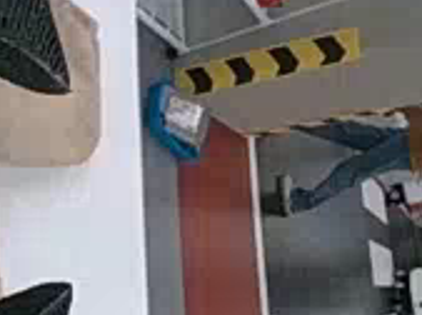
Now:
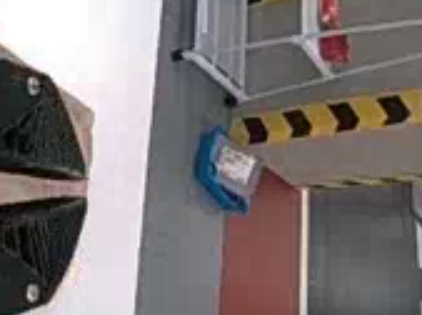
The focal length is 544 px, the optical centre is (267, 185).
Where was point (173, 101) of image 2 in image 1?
hidden
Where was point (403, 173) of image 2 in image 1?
[342, 112]
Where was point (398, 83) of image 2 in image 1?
[332, 24]
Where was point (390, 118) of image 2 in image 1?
[328, 58]
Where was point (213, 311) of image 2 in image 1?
[176, 255]
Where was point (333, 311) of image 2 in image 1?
[287, 252]
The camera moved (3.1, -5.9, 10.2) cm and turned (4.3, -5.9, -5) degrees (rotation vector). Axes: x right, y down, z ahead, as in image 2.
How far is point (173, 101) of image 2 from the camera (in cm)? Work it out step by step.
In image 1: hidden, so can't triangulate
Depth by eye ≈ 193.2 cm
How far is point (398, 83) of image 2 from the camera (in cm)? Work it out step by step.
In image 1: (332, 24)
Lens distortion: small
With the camera's turn undone = (332, 24) rotated by (-4.3, 5.9, 5) degrees = (400, 74)
Disparity in y = 74 − 83 = -9 px, too small to triangulate
Depth by eye ≈ 200.6 cm
